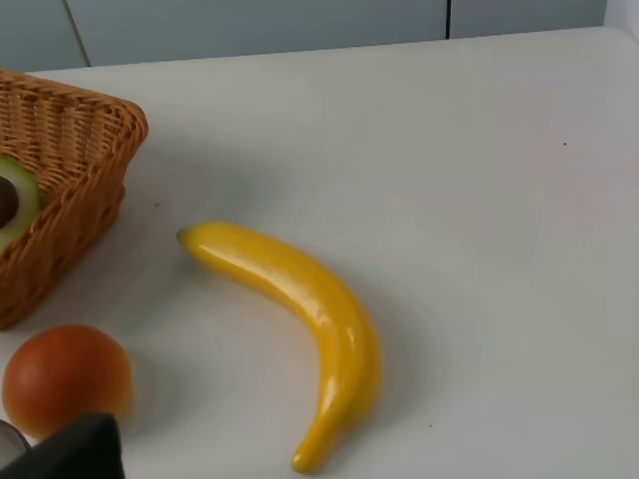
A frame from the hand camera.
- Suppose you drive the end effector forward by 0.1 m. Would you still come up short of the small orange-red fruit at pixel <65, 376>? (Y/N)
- Y
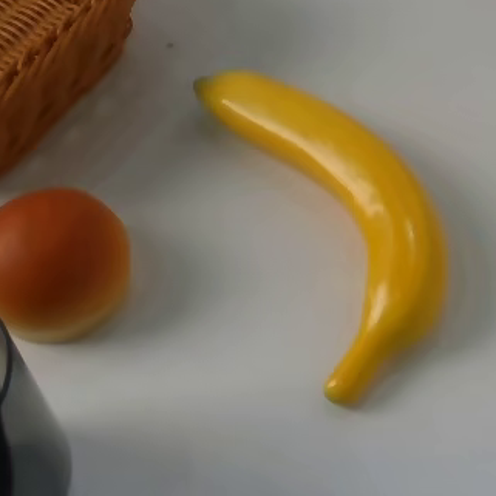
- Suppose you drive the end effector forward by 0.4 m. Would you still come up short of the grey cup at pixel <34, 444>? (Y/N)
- N
